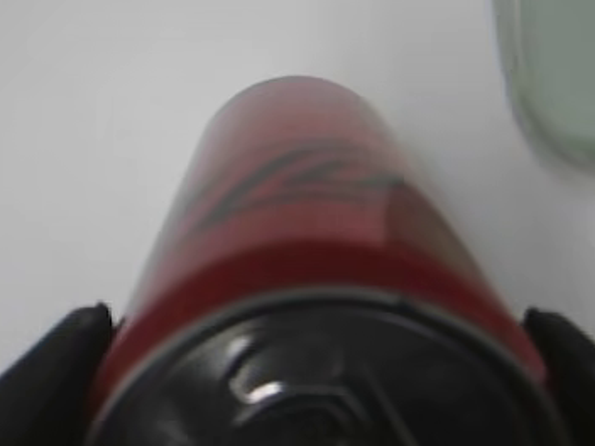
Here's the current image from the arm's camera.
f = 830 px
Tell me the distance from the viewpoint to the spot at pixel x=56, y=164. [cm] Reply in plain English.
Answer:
The depth of the spot at pixel x=56, y=164 is 35.1 cm.
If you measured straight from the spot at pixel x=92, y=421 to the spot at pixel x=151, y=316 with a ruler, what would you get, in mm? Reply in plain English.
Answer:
The estimated distance from the spot at pixel x=151, y=316 to the spot at pixel x=92, y=421 is 12 mm.
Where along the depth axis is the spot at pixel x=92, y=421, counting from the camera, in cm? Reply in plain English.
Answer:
Seen from the camera, the spot at pixel x=92, y=421 lies at a depth of 9.2 cm.
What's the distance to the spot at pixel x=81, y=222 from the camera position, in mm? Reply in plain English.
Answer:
Relative to the camera, the spot at pixel x=81, y=222 sits at a depth of 353 mm.
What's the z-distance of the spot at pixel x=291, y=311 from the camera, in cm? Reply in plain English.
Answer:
The spot at pixel x=291, y=311 lies at roughly 8.7 cm from the camera.
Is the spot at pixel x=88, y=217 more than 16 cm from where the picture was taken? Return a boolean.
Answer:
True
